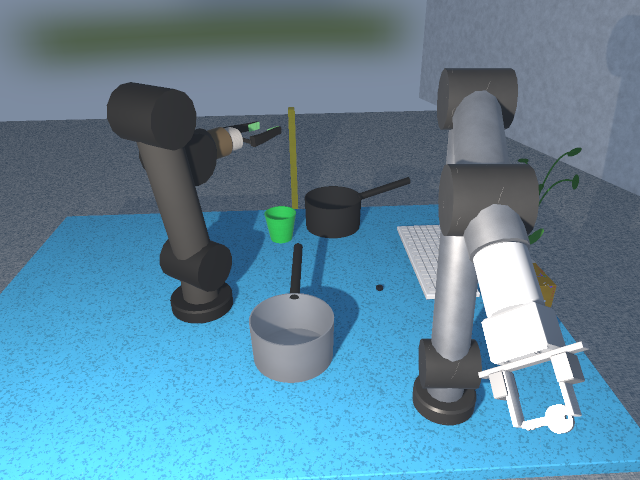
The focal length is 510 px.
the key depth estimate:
18.5 inches
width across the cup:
2.9 inches
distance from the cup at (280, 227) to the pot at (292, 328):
15.3 inches
